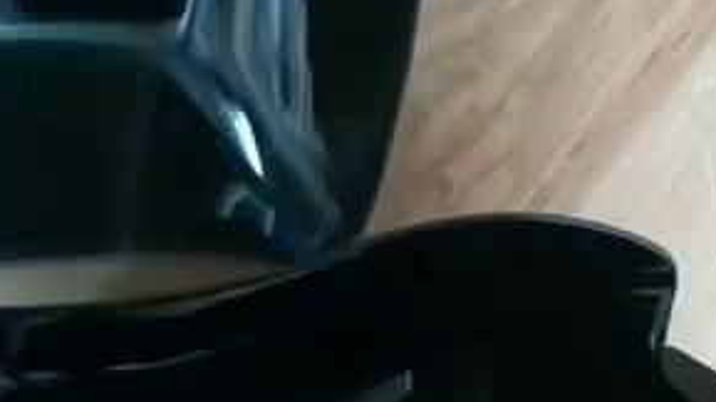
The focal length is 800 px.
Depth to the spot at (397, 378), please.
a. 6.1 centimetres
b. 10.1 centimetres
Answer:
b
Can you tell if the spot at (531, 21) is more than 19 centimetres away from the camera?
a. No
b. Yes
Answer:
a
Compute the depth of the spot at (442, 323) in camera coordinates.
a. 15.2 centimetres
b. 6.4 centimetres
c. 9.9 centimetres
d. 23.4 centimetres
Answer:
c
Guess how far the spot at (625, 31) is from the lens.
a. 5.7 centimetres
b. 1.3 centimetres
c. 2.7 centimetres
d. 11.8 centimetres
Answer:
d
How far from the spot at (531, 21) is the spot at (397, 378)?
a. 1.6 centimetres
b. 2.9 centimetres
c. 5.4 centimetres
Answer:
c
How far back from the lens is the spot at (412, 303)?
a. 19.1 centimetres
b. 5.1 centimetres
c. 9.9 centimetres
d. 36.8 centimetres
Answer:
c
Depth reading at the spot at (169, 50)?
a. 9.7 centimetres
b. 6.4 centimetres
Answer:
a
